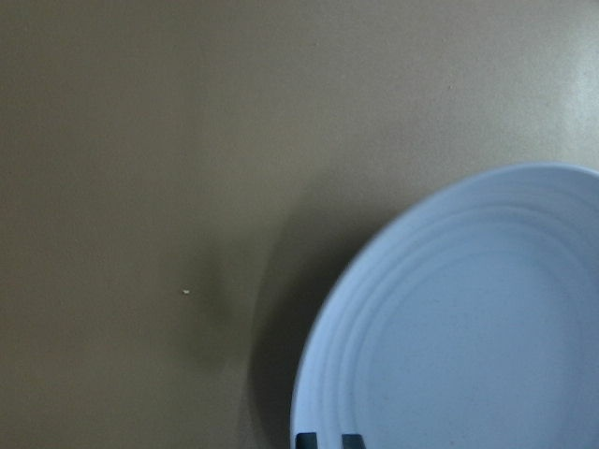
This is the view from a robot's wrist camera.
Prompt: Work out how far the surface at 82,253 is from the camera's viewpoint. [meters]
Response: Looks like 0.17 meters.

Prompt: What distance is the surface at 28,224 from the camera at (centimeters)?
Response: Its depth is about 16 centimeters.

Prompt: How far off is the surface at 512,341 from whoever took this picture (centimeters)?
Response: Approximately 24 centimeters.

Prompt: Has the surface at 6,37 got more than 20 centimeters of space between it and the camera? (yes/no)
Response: No.

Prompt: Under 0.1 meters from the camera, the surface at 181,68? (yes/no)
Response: No.

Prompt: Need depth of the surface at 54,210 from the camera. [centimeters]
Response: Depth: 16 centimeters.

